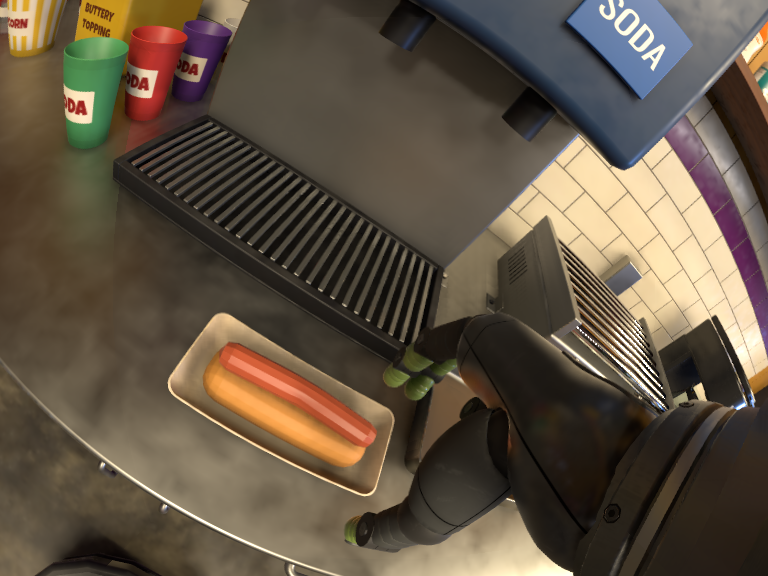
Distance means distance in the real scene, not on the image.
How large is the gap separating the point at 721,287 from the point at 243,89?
1.217 meters

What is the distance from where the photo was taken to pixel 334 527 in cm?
24.4

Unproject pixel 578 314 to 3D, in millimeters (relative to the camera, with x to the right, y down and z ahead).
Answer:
(250, 34, 396)

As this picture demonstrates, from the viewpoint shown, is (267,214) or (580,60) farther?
(267,214)

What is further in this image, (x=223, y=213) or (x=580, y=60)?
(x=223, y=213)

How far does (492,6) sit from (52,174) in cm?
47.9

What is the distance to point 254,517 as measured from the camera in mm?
217

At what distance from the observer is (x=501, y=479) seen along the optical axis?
0.269ft

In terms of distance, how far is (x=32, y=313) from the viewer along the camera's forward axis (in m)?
0.190

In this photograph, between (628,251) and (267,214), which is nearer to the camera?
(267,214)

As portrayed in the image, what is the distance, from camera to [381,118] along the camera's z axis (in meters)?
0.388

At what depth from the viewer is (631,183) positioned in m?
0.594

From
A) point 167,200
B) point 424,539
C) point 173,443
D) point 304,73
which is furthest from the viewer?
point 304,73

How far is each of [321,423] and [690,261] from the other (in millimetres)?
947

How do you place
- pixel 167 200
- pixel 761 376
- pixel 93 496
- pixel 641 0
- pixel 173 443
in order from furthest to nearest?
1. pixel 761 376
2. pixel 93 496
3. pixel 167 200
4. pixel 173 443
5. pixel 641 0

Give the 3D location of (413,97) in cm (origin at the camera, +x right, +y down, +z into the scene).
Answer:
(3.5, -22.3, 36.2)

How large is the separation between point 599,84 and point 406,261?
35.8 centimetres

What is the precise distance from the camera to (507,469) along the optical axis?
8.2 centimetres

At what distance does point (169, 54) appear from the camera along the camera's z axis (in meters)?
0.323

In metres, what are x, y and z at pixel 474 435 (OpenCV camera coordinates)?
(0.025, 0.041, 0.089)

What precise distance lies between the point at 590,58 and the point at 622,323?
54.3 centimetres

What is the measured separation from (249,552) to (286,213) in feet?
3.325

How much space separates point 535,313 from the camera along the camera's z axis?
46.7 cm
